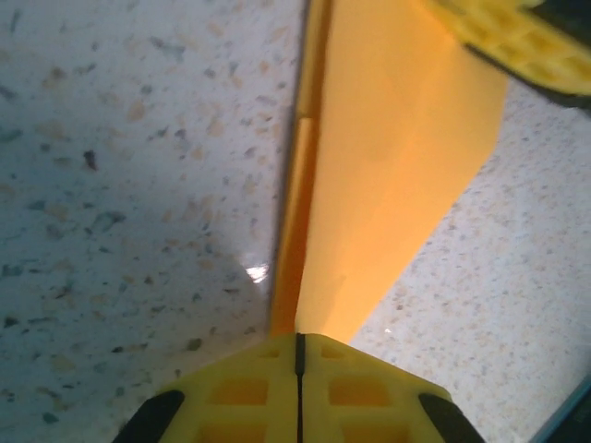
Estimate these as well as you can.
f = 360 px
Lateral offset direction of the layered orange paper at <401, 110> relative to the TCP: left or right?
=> Right.
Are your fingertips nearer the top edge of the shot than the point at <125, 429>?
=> Yes.
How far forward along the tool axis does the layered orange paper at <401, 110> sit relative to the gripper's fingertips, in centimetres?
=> 4.7 centimetres.
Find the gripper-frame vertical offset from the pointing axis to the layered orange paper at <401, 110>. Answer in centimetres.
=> 5.3 centimetres up.
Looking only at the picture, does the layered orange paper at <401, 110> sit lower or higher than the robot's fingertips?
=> Higher.
